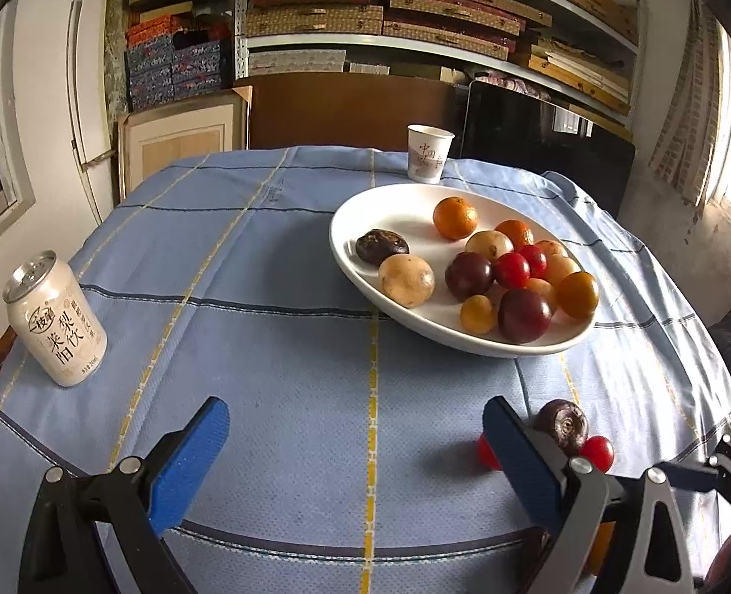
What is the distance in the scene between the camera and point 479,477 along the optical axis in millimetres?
150

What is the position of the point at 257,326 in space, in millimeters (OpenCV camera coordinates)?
(-80, 21, 220)

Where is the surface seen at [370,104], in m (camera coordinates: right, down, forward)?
(0.027, -0.775, 1.085)

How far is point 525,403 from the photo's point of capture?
18.8cm

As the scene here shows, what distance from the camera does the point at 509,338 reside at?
0.669 ft

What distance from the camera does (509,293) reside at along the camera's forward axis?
207mm

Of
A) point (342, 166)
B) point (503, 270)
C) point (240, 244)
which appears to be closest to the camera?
point (503, 270)

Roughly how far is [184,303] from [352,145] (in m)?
1.15

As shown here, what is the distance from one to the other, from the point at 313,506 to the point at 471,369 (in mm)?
138

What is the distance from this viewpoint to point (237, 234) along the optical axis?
0.31 metres

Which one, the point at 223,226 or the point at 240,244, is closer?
the point at 240,244

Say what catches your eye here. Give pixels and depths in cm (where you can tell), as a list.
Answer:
- paper cup [428,152]: 43.1 cm
- white drink can [56,325]
- dark fruit [561,424]: 15.5 cm
- tomato [596,451]: 13.9 cm
- white oval plate [355,233]

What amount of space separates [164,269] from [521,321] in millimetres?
312

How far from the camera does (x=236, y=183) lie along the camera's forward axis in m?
0.42

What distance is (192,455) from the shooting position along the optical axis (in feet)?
0.25

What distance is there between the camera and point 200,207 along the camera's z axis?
0.36m

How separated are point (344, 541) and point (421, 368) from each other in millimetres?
122

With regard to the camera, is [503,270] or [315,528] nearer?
[315,528]
